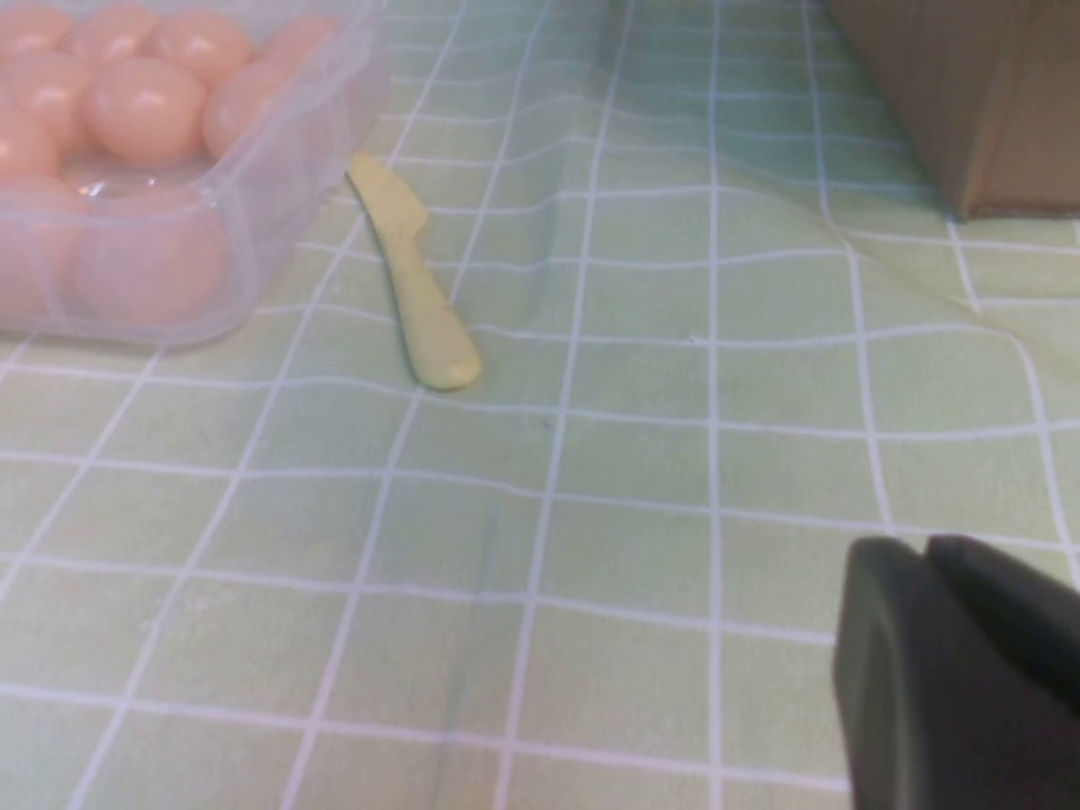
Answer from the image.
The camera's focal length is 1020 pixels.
Question: Could you tell me the width of the egg at (144, 102)? Answer in cm. A rough figure will do. Use a full sentence.
Answer: The egg at (144, 102) measures 5 cm across.

Question: How far into the scene is the box at (976, 80), counting from the camera? Answer in cm. A rough figure will do. Use a full sentence.
Answer: The distance from the camera to the box at (976, 80) is 35 cm.

Question: From the camera, how far is the egg at (144, 102)? Answer in cm. A rough figure will do. Use a full sentence.
Answer: The distance between the lens and the egg at (144, 102) is 41 cm.

